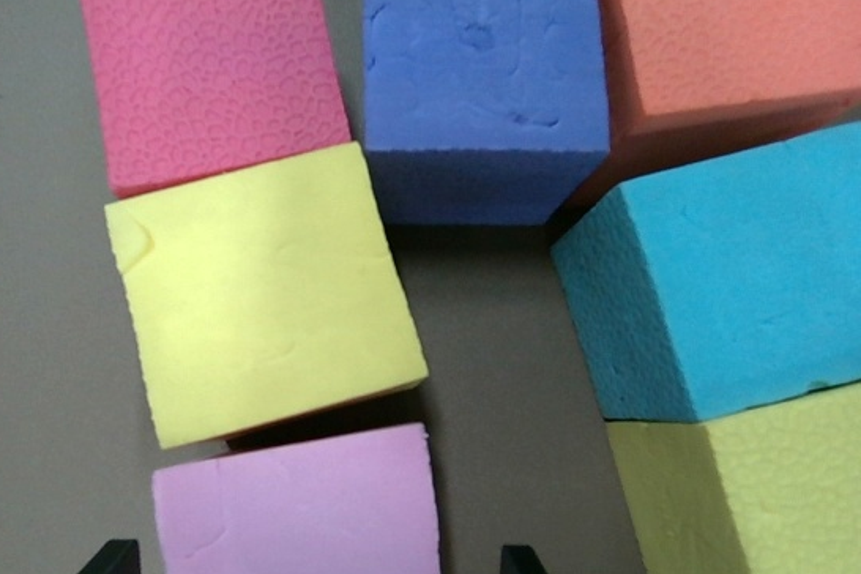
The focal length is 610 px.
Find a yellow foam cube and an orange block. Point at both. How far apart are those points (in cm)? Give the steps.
Yellow foam cube: pixel (264, 290), depth: about 14.2 cm
Orange block: pixel (732, 55), depth: about 14.4 cm
Offset across the image: about 12.4 cm
Depth offset = 14.4 - 14.2 = 0.2 cm
Total distance = sqrt(offset across the image^2 + depth offset^2) = sqrt(12.4^2 + 0.2^2) = 12.4 cm
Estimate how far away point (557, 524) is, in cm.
19.2
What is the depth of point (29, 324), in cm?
20.3
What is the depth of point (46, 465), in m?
0.198
